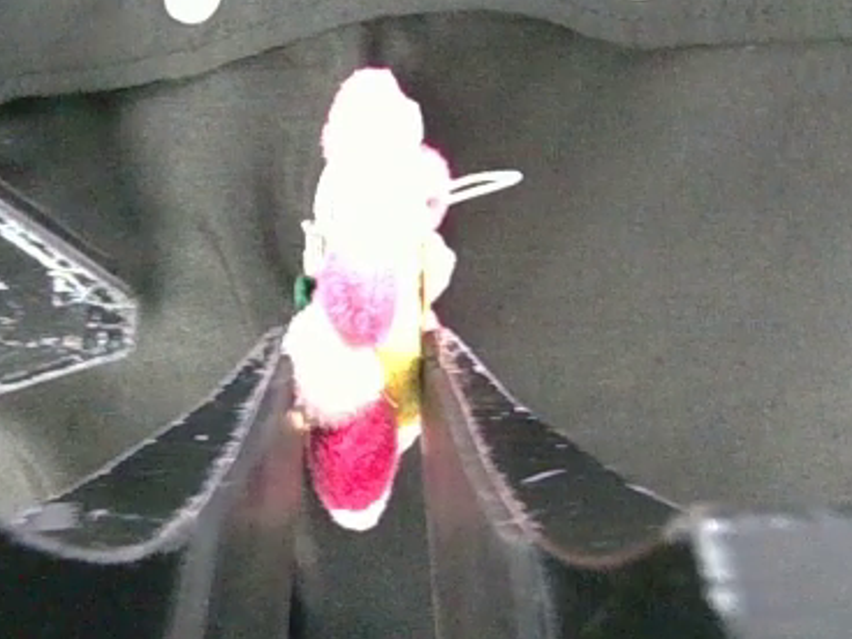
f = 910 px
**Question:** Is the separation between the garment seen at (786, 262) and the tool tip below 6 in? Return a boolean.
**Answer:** true

